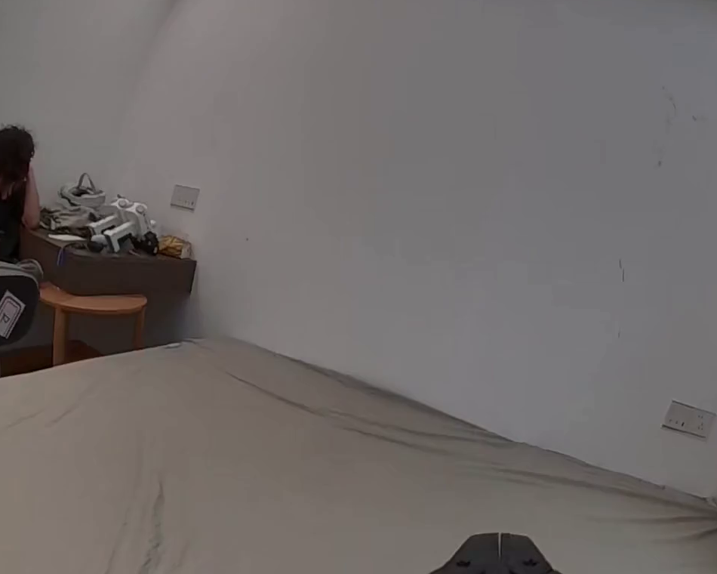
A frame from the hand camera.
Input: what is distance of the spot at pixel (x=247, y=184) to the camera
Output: Its depth is about 174.3 centimeters.
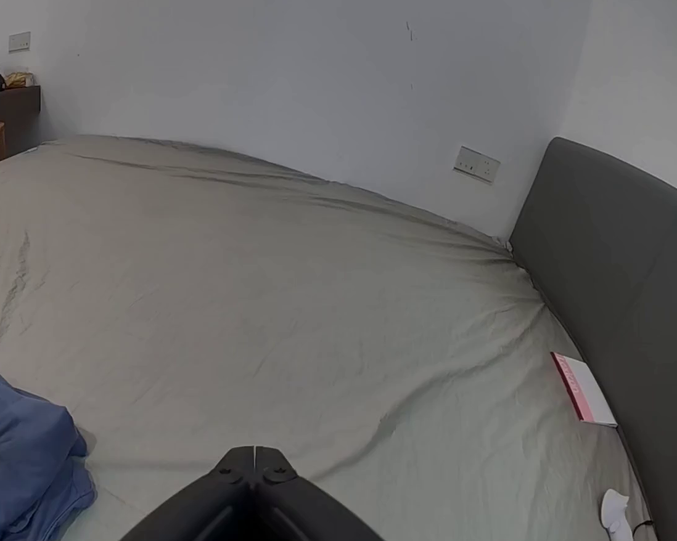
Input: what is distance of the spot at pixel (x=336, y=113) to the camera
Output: Its depth is about 125.1 centimeters.
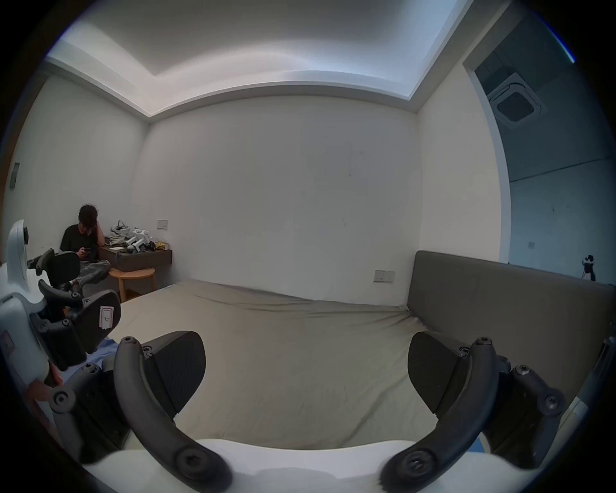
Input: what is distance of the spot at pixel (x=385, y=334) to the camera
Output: Its depth is about 93.1 centimeters.
